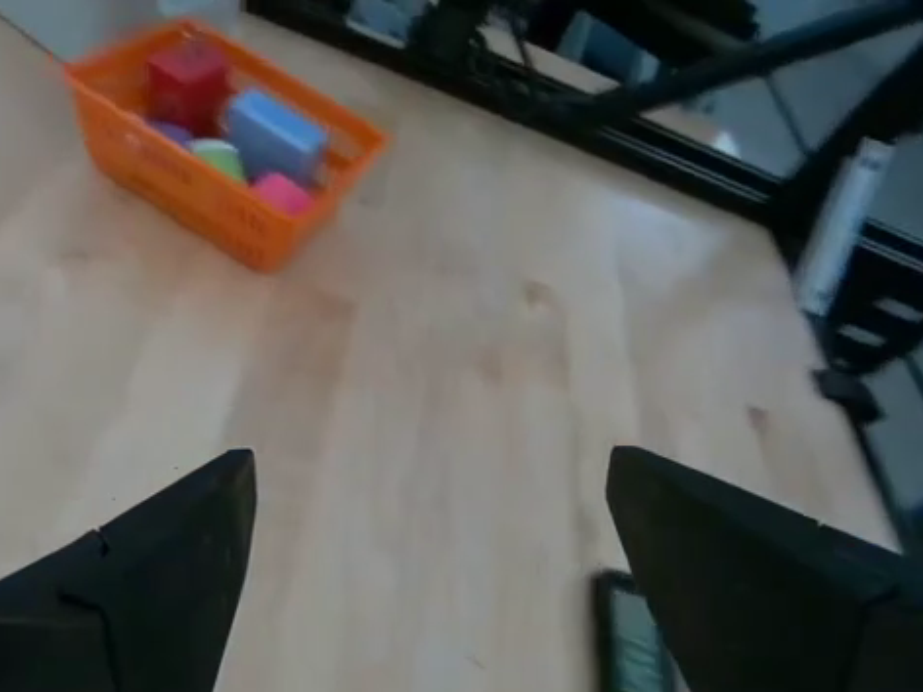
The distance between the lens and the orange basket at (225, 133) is 40.3 cm.
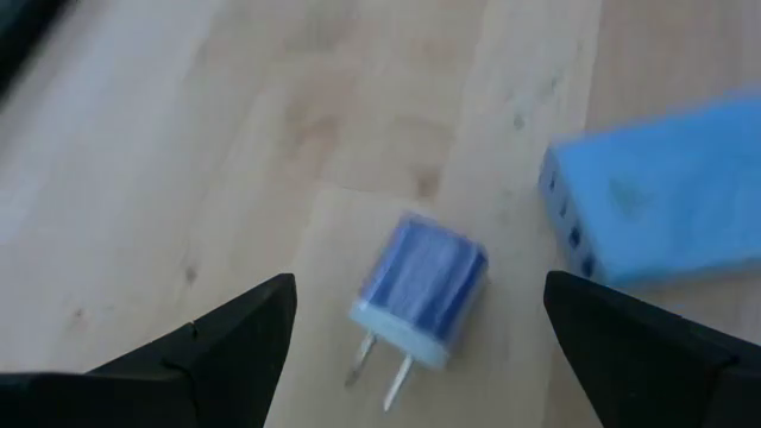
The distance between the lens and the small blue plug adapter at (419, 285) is 10.4 cm.
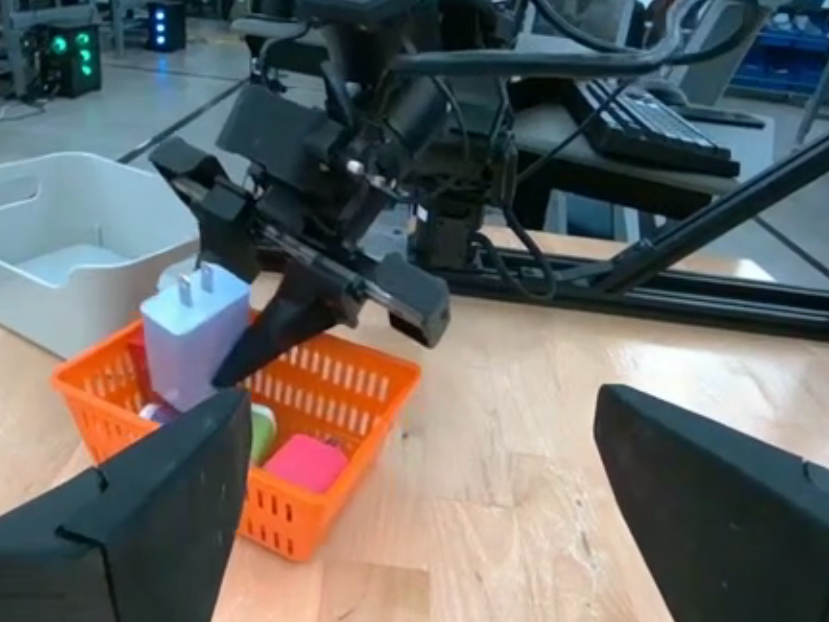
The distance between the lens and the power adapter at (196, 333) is 27.4 cm.
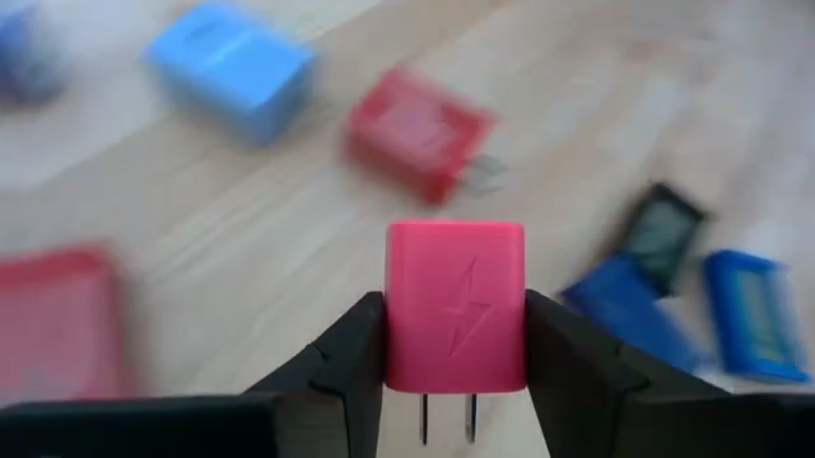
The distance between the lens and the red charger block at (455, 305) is 9.0 cm.
